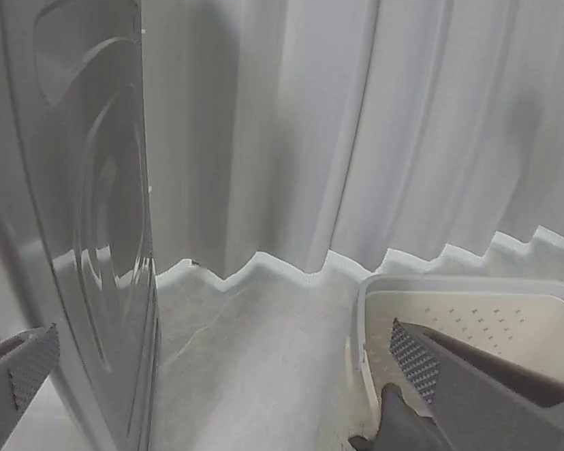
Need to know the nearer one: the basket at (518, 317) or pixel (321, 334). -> The basket at (518, 317).
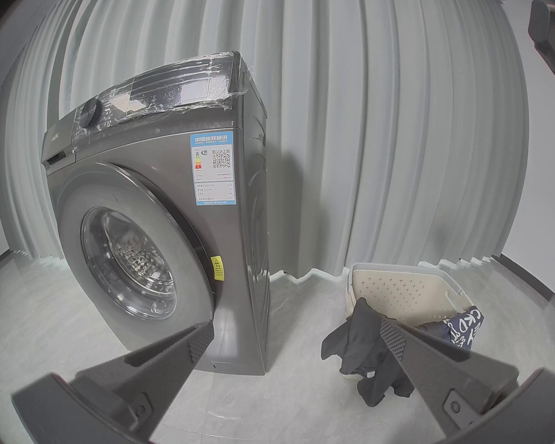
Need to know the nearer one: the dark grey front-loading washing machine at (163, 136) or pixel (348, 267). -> The dark grey front-loading washing machine at (163, 136).
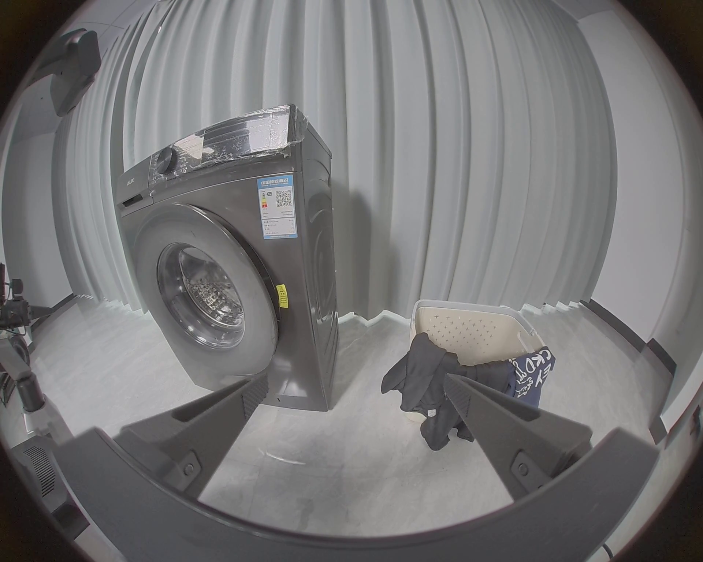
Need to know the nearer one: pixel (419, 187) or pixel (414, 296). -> Pixel (419, 187).
